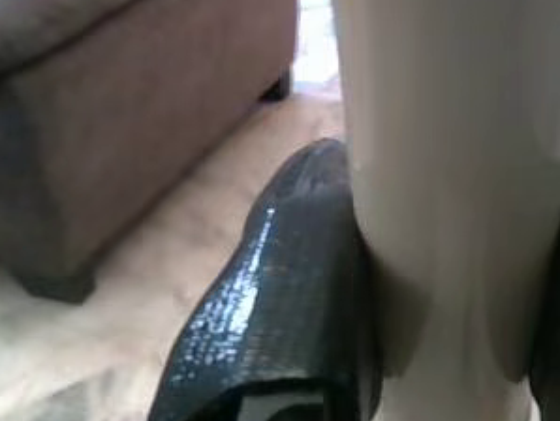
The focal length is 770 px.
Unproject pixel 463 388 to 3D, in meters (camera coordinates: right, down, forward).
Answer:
(0.021, 0.020, 0.087)

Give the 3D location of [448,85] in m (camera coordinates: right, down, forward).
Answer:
(0.013, -0.010, 0.059)

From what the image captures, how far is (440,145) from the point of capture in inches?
2.45

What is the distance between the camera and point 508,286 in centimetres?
7.4

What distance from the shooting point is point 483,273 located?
0.238 ft

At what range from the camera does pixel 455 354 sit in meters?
0.083

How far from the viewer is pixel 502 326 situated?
0.258 ft

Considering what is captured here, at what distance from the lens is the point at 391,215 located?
71mm

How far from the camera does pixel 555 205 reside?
7.0cm

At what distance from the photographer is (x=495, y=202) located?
0.066 metres

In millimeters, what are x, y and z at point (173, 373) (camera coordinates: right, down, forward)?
(-8, 13, 65)

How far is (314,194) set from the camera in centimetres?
8.1
